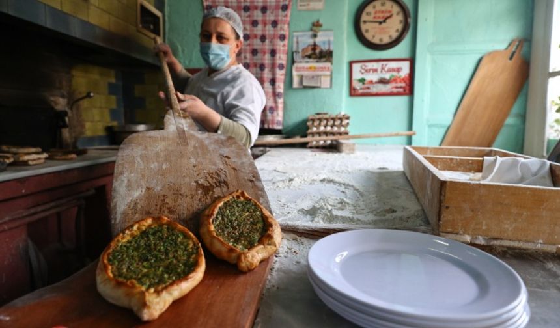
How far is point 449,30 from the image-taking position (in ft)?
12.5

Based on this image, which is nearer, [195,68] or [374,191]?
[374,191]

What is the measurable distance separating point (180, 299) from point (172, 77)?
2.02 m

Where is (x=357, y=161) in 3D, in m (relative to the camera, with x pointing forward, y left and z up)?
(2.63, -0.64, 0.02)

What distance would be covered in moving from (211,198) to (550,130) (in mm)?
3908

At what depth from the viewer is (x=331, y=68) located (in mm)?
4031

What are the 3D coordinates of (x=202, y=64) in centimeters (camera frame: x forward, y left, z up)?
(423, 104, 133)

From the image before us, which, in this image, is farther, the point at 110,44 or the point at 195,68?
the point at 195,68

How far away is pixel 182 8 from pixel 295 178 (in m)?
3.48

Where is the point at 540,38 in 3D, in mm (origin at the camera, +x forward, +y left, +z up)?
(3422, -2832, 1361)

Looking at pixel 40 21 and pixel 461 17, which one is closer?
pixel 40 21

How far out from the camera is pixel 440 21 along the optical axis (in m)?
3.81

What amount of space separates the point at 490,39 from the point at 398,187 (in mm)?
3205

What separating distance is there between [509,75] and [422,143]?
121cm

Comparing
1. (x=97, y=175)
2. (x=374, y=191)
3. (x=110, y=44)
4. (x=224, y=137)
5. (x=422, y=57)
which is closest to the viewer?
(x=224, y=137)

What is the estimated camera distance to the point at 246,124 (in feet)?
5.44

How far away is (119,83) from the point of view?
12.0ft

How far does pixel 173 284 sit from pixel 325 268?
33cm

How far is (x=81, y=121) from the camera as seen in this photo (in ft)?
9.70

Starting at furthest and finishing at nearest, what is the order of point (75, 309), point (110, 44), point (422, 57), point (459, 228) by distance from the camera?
point (422, 57) > point (110, 44) > point (459, 228) > point (75, 309)

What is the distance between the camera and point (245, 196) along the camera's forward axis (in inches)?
40.6

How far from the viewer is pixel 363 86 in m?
4.06

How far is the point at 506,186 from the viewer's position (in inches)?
36.4
